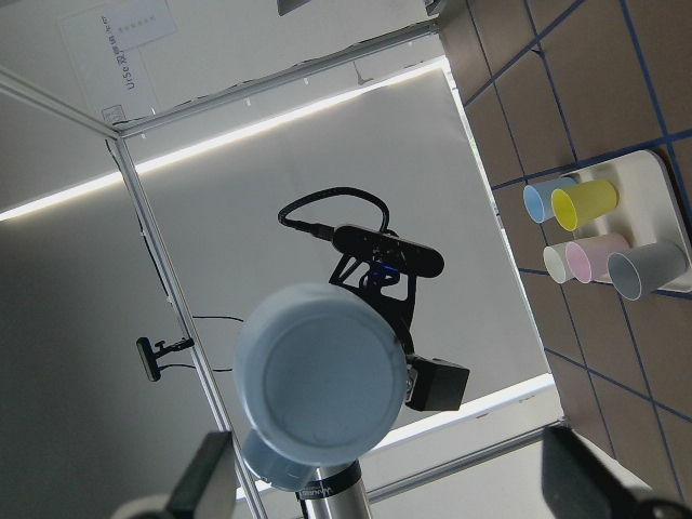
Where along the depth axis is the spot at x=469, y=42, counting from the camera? 119.4 cm
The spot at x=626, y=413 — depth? 107.1 cm
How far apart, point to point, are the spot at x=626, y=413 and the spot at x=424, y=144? 165.0 cm
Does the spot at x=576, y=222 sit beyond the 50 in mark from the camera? no
